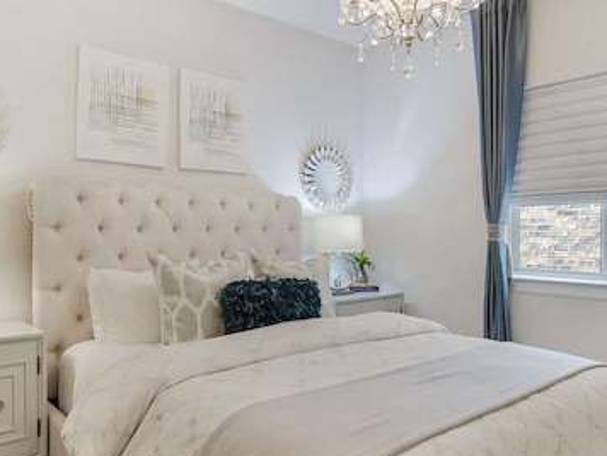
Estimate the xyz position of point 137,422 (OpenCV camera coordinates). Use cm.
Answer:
(-54, 63, 164)

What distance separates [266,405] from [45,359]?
136cm

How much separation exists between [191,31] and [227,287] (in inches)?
72.5

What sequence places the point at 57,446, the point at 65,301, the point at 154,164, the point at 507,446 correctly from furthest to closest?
1. the point at 154,164
2. the point at 65,301
3. the point at 57,446
4. the point at 507,446

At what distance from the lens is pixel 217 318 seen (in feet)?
7.62

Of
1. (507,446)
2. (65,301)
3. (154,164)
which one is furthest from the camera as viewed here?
(154,164)

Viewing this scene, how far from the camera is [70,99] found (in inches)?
112

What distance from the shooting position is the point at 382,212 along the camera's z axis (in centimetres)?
422

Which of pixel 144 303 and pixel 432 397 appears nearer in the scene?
pixel 432 397

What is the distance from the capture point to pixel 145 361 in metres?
1.84

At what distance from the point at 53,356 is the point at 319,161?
2.32 meters

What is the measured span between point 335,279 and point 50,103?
233 centimetres

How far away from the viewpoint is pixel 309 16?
3.76 metres

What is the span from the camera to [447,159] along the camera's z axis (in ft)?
12.4

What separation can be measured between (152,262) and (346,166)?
7.26 feet

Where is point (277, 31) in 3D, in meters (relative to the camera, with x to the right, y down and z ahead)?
(-0.19, -1.39, 3.80)

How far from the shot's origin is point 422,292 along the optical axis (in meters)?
3.91

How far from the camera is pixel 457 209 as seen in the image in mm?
3709

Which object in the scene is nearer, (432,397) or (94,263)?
(432,397)

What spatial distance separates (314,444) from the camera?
1.23 metres

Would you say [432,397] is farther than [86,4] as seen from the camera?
No

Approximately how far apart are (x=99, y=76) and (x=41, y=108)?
37 cm

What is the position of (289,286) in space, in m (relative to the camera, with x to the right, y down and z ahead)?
(-0.07, 0.28, 2.47)
